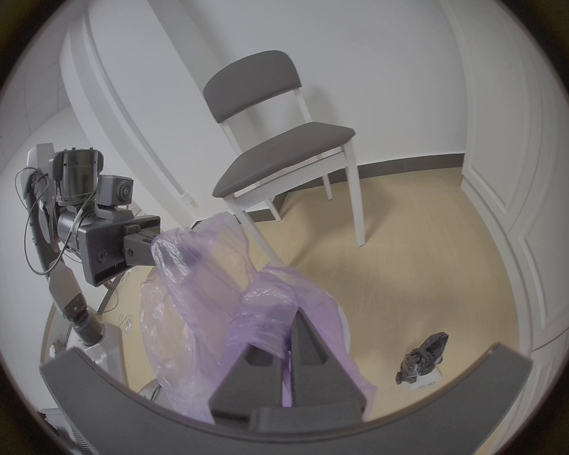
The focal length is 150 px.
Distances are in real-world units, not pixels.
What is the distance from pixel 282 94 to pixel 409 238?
35.01 inches

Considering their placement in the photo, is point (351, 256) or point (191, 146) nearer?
point (351, 256)

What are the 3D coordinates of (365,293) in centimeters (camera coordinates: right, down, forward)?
(26.8, 21.6, 44.7)

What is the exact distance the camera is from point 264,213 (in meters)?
0.921

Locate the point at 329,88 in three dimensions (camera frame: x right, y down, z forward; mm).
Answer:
(219, -670, 565)

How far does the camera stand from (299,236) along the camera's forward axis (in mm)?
758

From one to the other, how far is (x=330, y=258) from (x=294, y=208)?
433mm

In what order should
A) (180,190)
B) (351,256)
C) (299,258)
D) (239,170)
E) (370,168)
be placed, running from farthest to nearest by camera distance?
(180,190)
(370,168)
(299,258)
(351,256)
(239,170)

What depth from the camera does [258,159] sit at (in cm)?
40.0

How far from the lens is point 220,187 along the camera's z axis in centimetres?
36.6

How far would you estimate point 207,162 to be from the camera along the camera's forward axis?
764 mm

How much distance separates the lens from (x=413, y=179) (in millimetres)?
680

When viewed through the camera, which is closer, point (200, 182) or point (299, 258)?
point (299, 258)

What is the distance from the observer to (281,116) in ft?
2.393

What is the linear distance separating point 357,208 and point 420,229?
32.5 centimetres

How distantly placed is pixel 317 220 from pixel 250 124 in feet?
2.161

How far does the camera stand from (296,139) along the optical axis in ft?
1.281

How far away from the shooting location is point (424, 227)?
1.604ft

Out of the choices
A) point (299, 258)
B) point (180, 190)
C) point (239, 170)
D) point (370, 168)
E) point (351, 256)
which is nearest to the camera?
point (239, 170)

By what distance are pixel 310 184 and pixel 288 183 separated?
67.1cm

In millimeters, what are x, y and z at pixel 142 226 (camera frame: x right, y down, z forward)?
(-152, -2, 128)

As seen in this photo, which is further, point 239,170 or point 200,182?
point 200,182

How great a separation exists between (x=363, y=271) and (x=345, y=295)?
10.8cm
